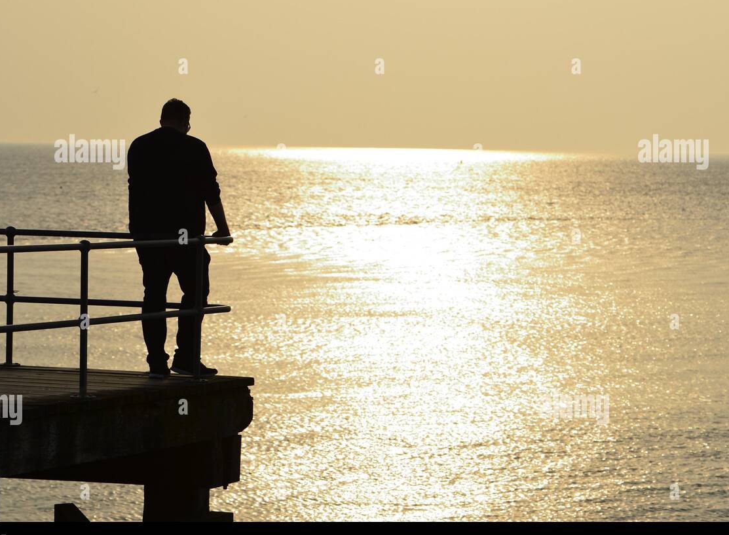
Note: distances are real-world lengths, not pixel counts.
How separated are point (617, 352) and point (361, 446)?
74.5 ft

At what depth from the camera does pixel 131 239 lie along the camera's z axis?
17.8 metres

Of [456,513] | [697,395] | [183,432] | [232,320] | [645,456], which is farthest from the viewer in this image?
[232,320]

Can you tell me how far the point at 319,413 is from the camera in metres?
50.3

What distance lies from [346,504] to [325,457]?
4544mm

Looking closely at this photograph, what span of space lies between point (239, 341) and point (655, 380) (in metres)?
12.1

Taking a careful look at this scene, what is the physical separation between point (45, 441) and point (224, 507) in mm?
26424

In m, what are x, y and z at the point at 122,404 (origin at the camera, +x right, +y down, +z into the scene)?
(-1.55, 0.88, 15.66)

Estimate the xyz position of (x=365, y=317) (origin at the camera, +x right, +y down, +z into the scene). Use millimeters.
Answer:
(41, 1583, 76563)

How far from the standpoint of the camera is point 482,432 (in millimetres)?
48578

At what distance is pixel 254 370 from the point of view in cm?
5808

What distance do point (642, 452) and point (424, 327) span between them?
87.2 feet

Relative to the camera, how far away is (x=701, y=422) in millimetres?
52515

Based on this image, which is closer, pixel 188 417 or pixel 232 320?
pixel 188 417

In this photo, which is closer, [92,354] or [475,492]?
[475,492]

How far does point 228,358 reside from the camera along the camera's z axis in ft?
200

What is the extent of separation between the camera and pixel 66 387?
1609cm

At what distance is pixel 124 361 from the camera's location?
193ft

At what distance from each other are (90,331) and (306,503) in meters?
31.0

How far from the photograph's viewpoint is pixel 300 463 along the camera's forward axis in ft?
146

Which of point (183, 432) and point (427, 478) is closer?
point (183, 432)

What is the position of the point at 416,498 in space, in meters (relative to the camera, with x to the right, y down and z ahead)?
(0.89, 3.91, 41.28)

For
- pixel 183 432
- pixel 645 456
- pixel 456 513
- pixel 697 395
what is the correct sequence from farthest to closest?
1. pixel 697 395
2. pixel 645 456
3. pixel 456 513
4. pixel 183 432
